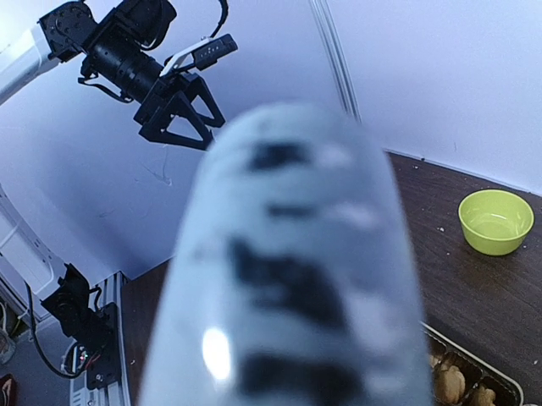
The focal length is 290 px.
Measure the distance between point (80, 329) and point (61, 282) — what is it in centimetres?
8.7

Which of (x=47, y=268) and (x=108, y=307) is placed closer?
(x=47, y=268)

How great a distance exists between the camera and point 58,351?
407mm

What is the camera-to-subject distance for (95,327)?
381 mm

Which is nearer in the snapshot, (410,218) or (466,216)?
(466,216)

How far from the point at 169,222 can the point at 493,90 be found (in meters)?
0.715

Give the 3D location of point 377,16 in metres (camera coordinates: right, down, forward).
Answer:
(0.223, -0.403, 0.511)

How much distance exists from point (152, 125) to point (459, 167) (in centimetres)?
59.1

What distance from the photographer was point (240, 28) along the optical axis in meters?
0.560

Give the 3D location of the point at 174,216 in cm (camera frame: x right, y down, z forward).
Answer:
(-23.0, 3.5, 62.7)

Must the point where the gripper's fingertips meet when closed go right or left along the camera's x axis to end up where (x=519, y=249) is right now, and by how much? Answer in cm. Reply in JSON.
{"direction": "right", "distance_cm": 34.3}

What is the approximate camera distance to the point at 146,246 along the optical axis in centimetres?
61.6

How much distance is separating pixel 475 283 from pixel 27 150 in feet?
2.650

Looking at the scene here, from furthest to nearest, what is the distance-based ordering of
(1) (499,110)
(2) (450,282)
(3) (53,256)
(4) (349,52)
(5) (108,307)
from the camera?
(4) (349,52) → (5) (108,307) → (1) (499,110) → (3) (53,256) → (2) (450,282)

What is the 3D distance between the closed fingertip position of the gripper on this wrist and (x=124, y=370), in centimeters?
40.6

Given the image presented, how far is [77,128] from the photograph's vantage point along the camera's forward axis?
18.70 inches

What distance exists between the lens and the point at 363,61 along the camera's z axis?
0.625 m

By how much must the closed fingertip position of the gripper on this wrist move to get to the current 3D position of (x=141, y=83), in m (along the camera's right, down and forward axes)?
(-0.164, -0.198, 0.213)

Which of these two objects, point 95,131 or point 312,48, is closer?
point 95,131

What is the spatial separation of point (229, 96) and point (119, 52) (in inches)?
13.08

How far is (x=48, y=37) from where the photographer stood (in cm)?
23.1

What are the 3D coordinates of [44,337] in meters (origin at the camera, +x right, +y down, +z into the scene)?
(-0.527, 0.311, 0.455)

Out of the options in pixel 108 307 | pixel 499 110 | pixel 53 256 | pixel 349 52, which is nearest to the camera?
pixel 53 256

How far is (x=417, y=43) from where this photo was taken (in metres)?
0.468

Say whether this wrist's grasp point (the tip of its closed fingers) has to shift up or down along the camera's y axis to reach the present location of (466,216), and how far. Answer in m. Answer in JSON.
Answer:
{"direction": "up", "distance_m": 0.031}

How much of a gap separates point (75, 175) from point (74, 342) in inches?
13.42

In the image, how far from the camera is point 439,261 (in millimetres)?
349
